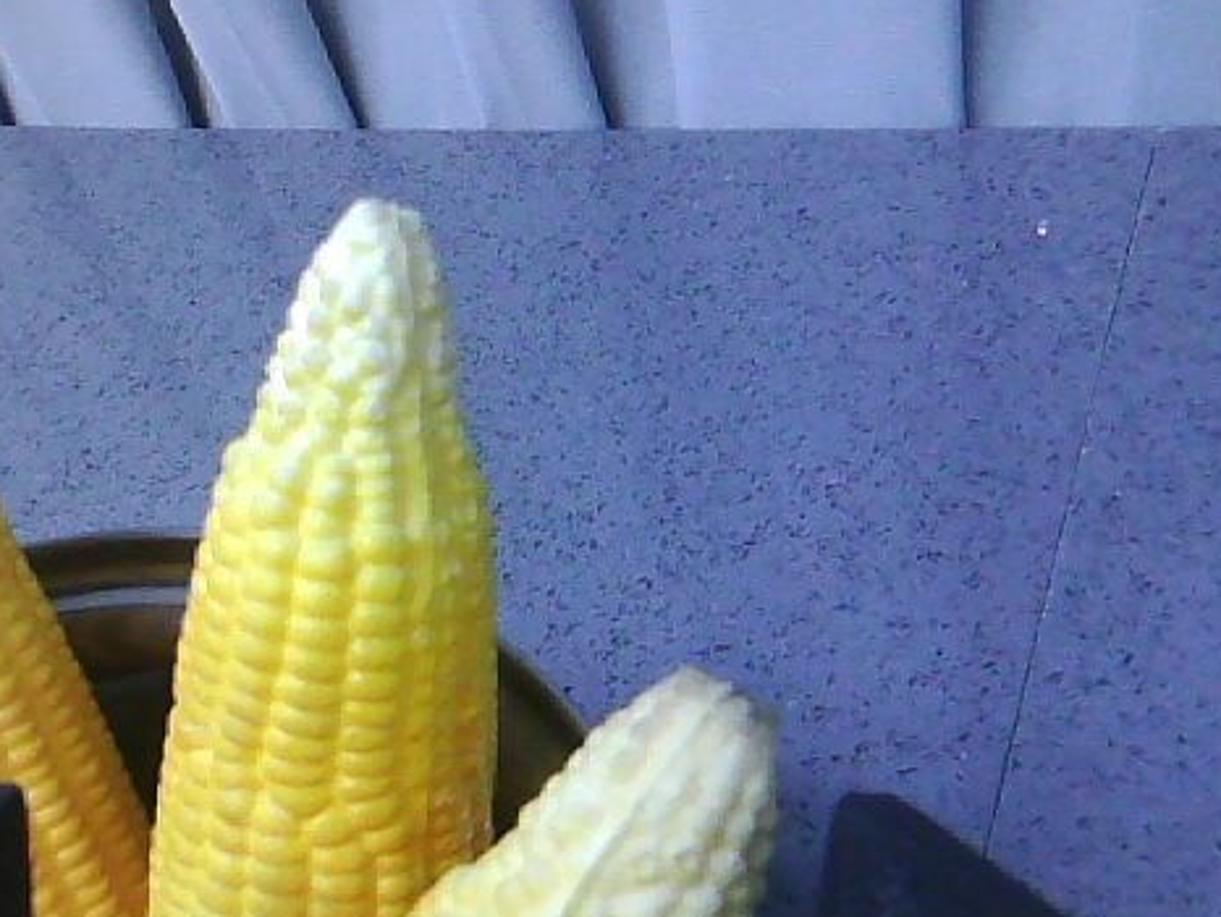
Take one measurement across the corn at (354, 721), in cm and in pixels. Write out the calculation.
Actual size ≈ 4.1 cm
Opposite edges: (176, 706), (494, 734)
Size in the image = sqrt((494 - 176)^2 + (734 - 706)^2) = 319 px
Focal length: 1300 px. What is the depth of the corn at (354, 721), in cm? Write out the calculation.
Distance = focal length * actual size / size in the image = 1300 * 4.1 / 319 = 16.7 cm
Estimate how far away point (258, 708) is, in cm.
15.8
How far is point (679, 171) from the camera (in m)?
0.482
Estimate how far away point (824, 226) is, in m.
0.438
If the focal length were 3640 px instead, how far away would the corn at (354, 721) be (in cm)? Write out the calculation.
Distance = focal length * actual size / size in the image = 3640 * 4.1 / 319 = 46.8 cm
